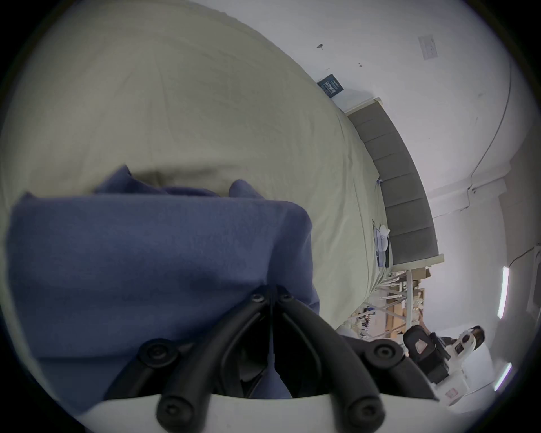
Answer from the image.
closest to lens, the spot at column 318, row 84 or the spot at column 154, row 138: The spot at column 154, row 138
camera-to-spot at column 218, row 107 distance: 15.2 centimeters
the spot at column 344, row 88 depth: 85.3 centimeters
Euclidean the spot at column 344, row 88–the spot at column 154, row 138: 132.8 centimeters
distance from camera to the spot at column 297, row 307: 7.5 centimeters
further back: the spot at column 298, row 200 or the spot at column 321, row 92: The spot at column 321, row 92
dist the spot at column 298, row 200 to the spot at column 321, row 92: 76.5 centimeters
